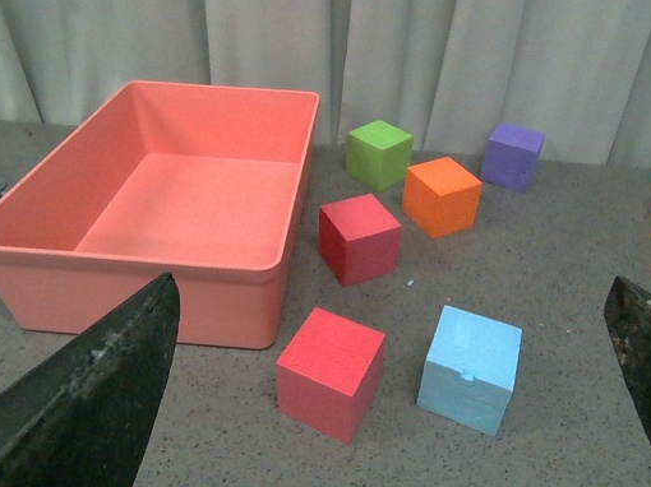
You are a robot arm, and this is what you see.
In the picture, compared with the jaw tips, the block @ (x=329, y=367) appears lower.
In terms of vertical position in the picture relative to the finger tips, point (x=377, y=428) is further down.
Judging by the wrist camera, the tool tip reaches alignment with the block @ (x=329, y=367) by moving down.
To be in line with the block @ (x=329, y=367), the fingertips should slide 1.8 cm left.
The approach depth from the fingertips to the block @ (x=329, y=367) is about 16.4 cm.
